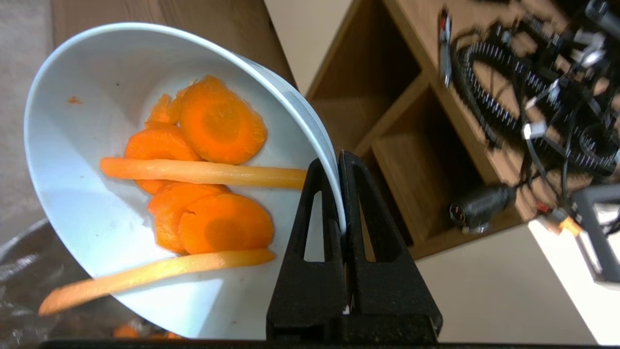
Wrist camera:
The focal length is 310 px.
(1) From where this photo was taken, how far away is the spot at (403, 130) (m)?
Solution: roughly 0.473 metres
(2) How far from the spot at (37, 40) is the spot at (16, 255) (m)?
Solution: roughly 0.650 metres
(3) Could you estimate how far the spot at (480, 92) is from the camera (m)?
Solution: roughly 0.322 metres
